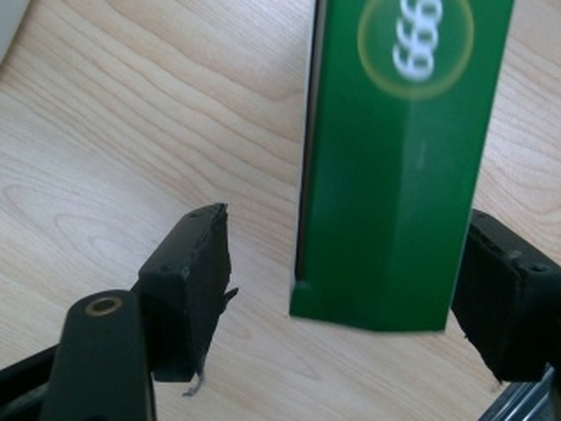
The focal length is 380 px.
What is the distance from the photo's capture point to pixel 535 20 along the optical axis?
180 mm

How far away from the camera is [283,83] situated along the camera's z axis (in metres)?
0.192

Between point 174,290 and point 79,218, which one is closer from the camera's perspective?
point 174,290

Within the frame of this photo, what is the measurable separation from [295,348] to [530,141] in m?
0.174

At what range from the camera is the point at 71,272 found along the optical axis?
22.1 centimetres

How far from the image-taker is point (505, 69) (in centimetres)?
18.6

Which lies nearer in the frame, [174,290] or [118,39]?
[174,290]

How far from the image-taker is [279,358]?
0.228m

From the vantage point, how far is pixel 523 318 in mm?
71

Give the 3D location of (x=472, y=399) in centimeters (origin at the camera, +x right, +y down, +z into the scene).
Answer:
(12.0, 11.8, 23.0)

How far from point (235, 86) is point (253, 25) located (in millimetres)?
30

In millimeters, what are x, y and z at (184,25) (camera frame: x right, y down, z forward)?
(-46, -90, 188)

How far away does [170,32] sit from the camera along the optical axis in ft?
0.619

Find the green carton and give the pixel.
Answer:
[397, 158]

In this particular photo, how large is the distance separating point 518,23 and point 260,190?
154 mm

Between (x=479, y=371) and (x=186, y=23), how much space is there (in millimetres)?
256

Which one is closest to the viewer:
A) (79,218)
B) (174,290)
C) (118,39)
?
(174,290)

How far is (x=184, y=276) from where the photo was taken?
0.072 m
